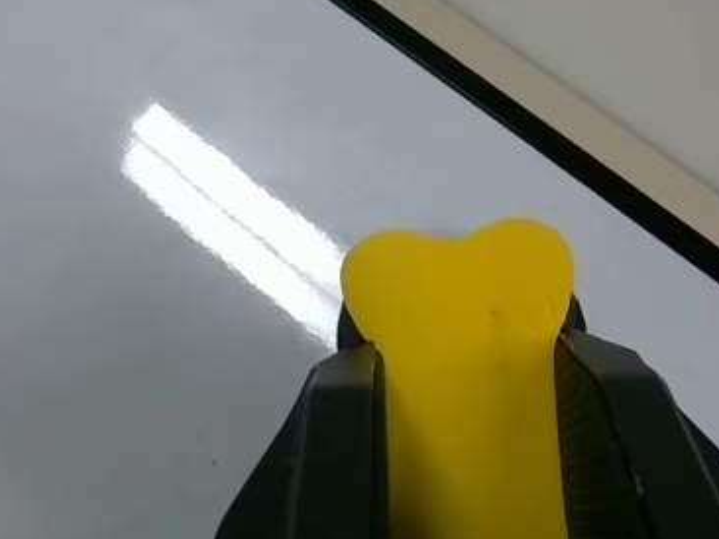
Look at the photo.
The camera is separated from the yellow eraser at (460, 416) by 3.8 inches.
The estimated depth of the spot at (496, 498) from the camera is 3.6 inches.
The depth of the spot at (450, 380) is 3.8 inches.
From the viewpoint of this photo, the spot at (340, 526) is 2.5 inches away.
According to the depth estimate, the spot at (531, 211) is 4.8 inches from the camera.
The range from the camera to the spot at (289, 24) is 5.2 inches.
